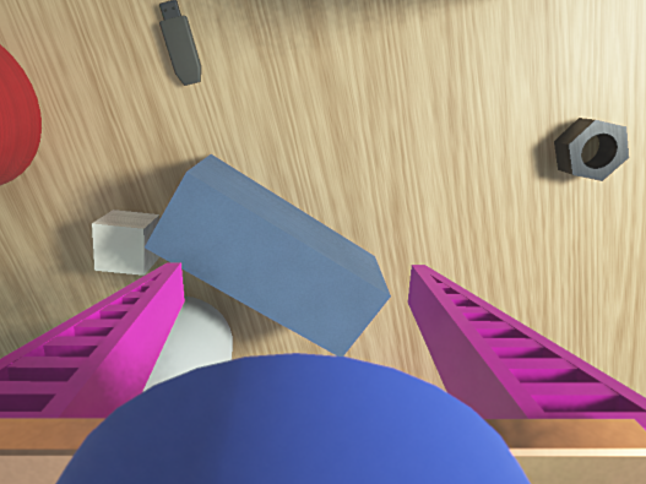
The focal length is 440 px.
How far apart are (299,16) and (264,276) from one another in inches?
4.58

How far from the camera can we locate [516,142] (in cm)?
22.0

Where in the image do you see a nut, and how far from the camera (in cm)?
(604,155), 21.7 cm

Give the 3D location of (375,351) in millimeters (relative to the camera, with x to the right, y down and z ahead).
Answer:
(30, 63, 257)

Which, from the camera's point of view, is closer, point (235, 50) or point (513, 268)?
point (235, 50)

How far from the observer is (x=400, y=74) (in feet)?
0.679

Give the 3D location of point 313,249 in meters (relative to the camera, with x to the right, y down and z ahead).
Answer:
(-0.004, 0.003, 0.184)

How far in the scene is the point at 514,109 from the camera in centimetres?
21.4

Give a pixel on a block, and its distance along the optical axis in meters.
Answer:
(270, 256), 0.185 meters

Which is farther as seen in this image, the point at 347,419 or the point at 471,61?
the point at 471,61

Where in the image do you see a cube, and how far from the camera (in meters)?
[124, 242], 0.205 meters

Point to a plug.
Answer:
[180,43]

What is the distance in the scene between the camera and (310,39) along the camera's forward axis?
201 millimetres

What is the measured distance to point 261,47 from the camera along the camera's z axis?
0.201 metres

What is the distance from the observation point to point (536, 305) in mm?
251

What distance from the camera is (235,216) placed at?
178 millimetres

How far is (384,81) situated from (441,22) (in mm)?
35

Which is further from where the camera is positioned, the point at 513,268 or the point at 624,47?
the point at 513,268

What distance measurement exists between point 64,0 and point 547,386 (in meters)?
0.231

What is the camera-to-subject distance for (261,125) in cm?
21.2

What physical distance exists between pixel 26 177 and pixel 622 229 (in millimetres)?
307
